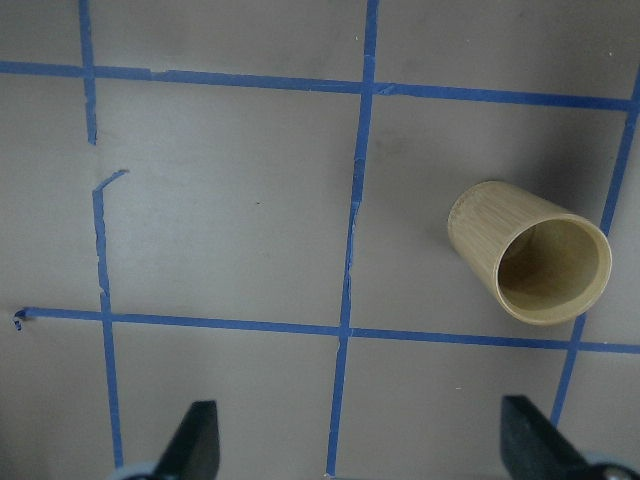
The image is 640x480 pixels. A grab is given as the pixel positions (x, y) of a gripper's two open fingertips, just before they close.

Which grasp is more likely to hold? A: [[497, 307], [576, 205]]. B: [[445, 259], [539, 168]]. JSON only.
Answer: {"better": "A", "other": "slips"}

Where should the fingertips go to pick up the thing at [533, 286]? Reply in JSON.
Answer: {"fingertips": [[492, 303], [582, 210]]}

